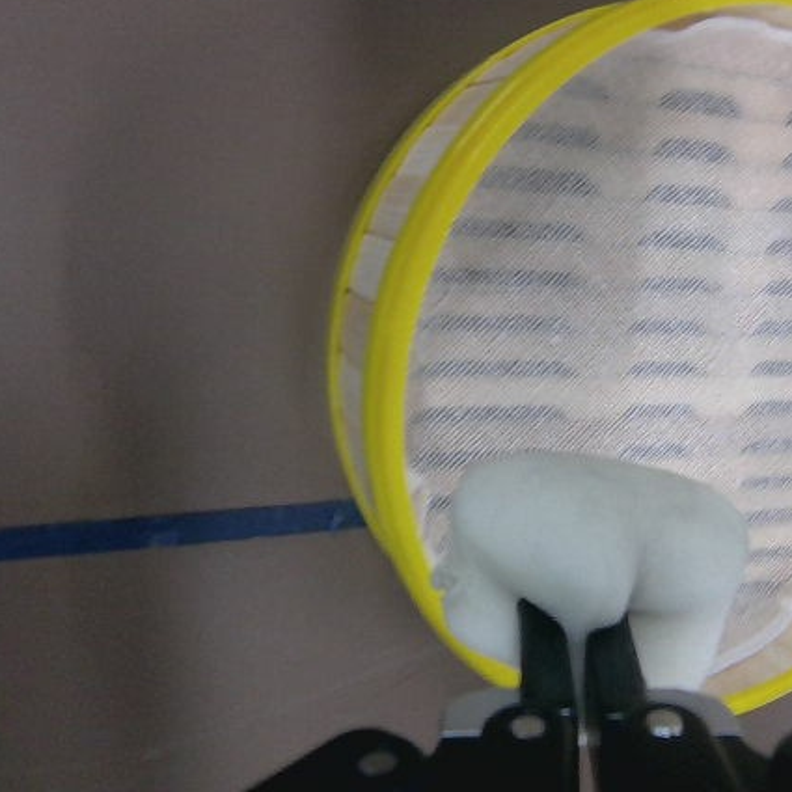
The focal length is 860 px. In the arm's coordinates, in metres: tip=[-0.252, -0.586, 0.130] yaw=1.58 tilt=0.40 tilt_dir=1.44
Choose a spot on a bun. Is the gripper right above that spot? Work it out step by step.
Bun: pixel (591, 561)
Where the gripper would land: (407, 489)
Offset right in the image ≈ -0.002 m
Offset up in the image ≈ 0.024 m, ignoring height (the point only appears below the landing spot because of the viewpoint)
Image right, in the arm's axes = (cos(yaw), sin(yaw)) = (cos(1.58), sin(1.58)) = (-0.009, 1.000)
Image up, in the arm's axes = (-sin(yaw), cos(yaw)) = (-1.000, -0.009)
Move = offset right · image right + offset up · image up = -0.002 · (-0.009, 1.000) + 0.024 · (-1.000, -0.009) = (-0.024, -0.002) m
Goal = tip + move = (-0.252, -0.586) + (-0.024, -0.002) = (-0.276, -0.588) m
Distance to move = √((-0.024)² + (-0.002)²) = 0.024 m
Lined up (within 0.02 m)? 0.024 ≥ 0.02, so no
